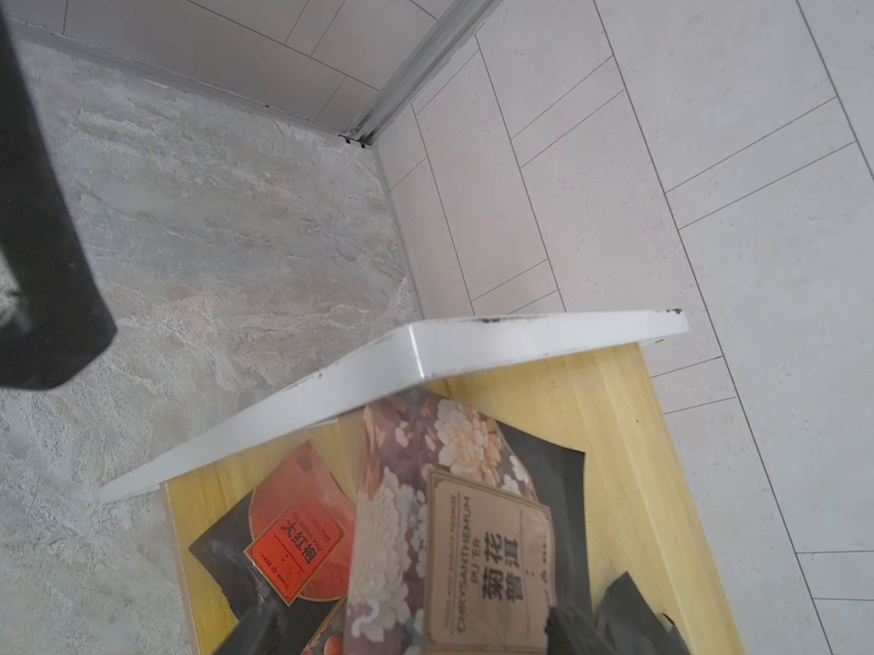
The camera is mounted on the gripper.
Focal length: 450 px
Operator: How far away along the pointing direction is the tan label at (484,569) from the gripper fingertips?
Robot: Along where the gripper points, the separation between its tips and the tan label at (484,569) is 12 mm.
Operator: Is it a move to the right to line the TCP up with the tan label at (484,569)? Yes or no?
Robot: yes
